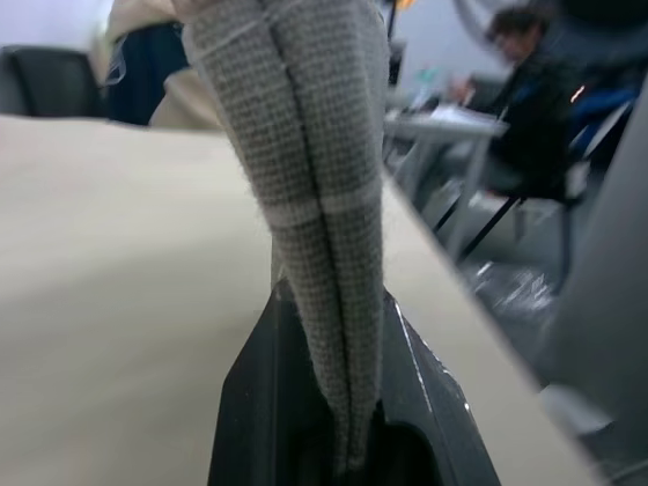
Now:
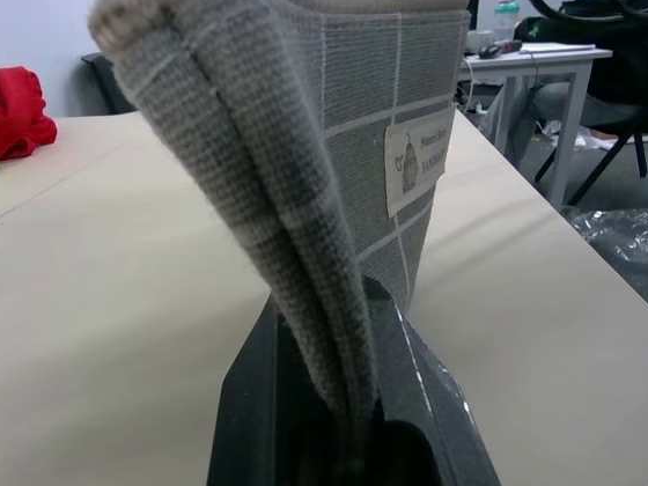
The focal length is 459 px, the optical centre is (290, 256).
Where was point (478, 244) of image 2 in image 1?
hidden
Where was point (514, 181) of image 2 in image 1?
[422, 247]
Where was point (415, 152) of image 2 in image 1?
hidden
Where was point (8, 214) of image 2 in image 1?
out of view
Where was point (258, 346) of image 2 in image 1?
on the gripper
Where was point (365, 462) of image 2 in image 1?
on the gripper
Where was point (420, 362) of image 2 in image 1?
on the gripper
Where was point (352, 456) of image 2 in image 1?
on the gripper
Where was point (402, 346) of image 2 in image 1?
on the gripper
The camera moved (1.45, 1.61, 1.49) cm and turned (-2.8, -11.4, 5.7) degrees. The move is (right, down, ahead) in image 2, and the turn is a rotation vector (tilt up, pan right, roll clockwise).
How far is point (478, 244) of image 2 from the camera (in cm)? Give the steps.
Same point in image 1: hidden, so can't triangulate
Depth ~ 25.6 cm
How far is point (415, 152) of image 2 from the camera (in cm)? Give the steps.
Same point in image 1: hidden, so can't triangulate
Depth ~ 14.3 cm
